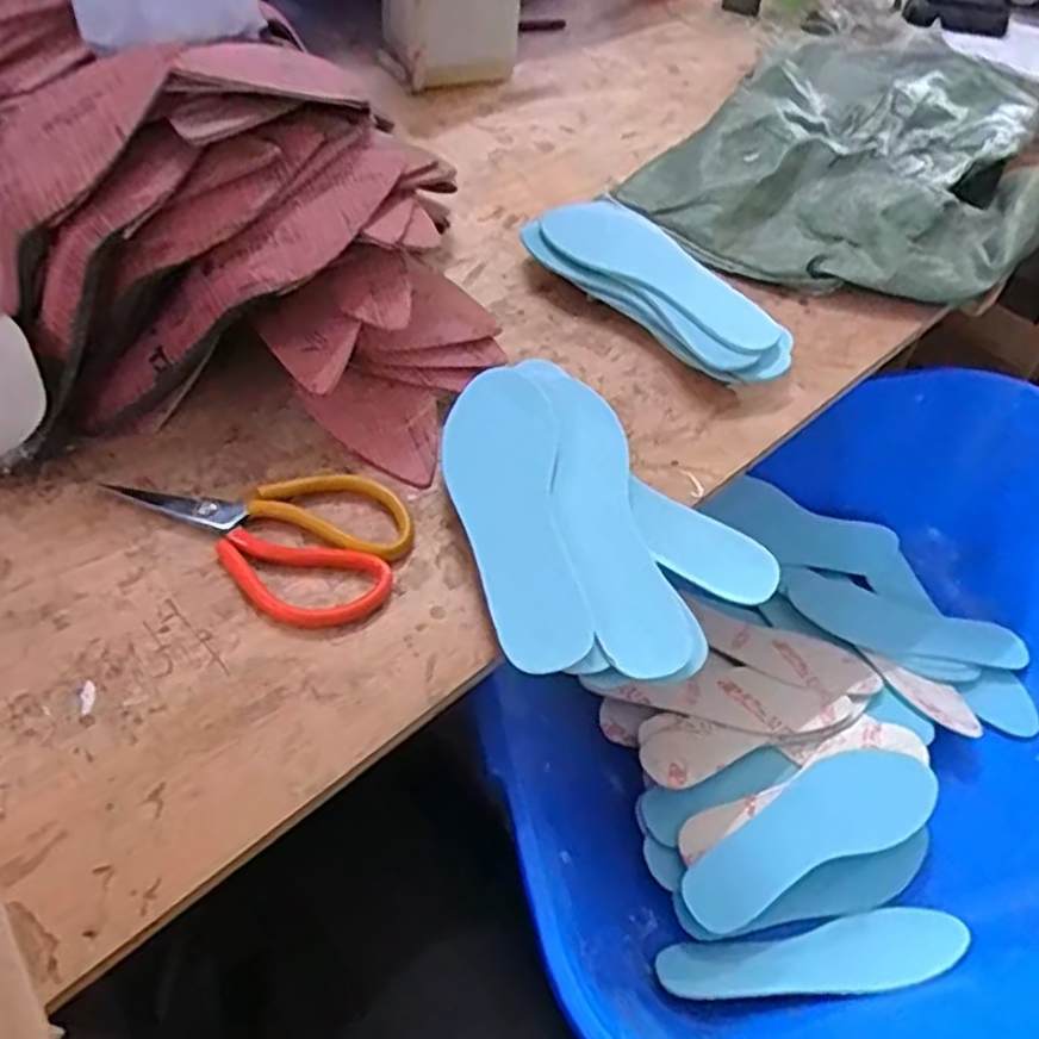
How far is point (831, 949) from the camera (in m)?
0.573
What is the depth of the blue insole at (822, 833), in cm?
62.4
